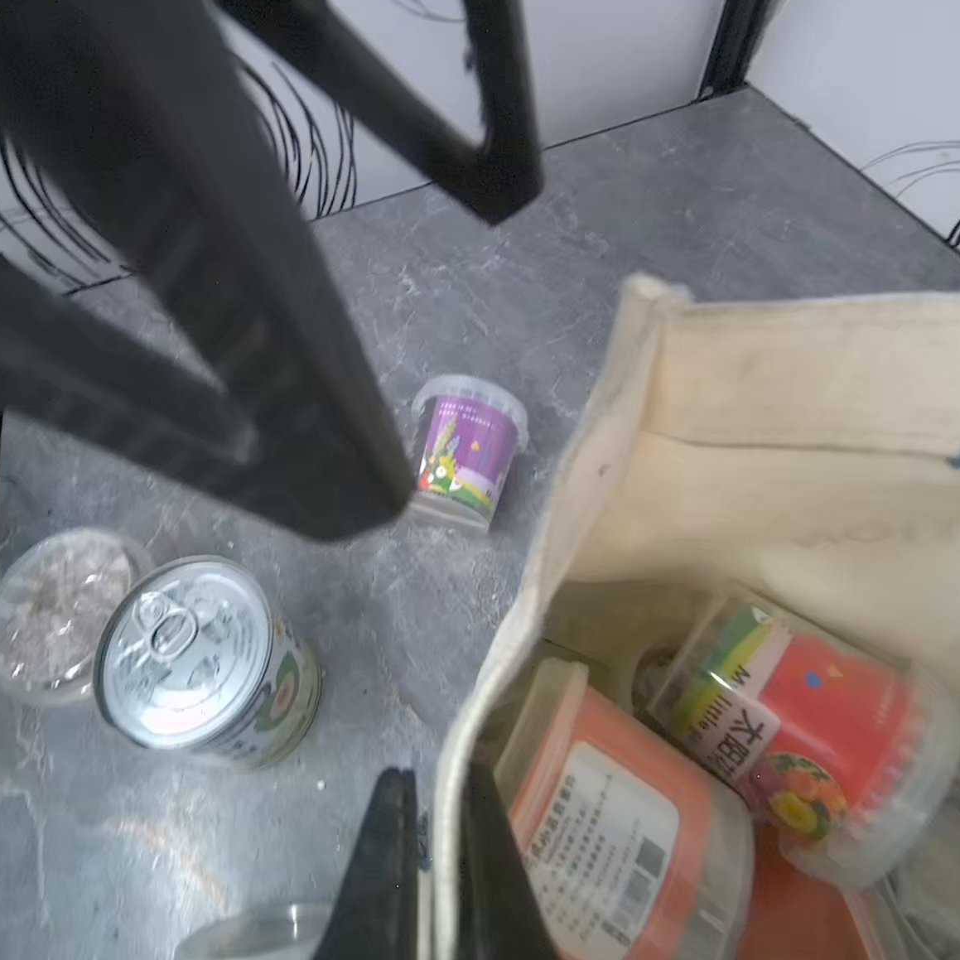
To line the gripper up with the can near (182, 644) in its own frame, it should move 10cm left and 8cm down.
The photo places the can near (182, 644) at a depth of 23cm.
